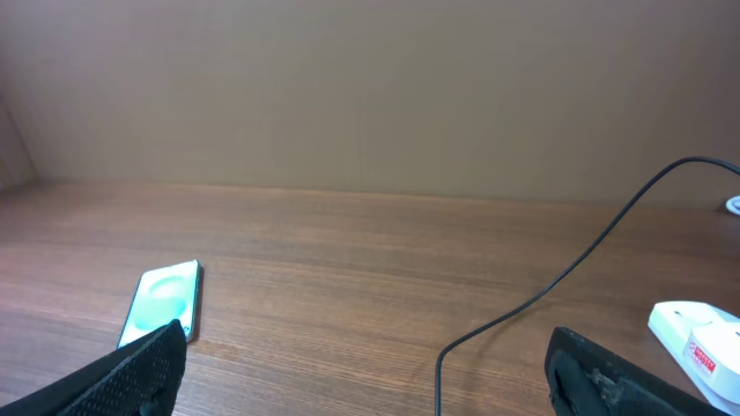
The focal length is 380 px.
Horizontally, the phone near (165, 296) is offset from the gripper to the left.
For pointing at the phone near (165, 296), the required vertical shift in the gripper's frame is down.
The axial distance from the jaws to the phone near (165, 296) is 26 centimetres.
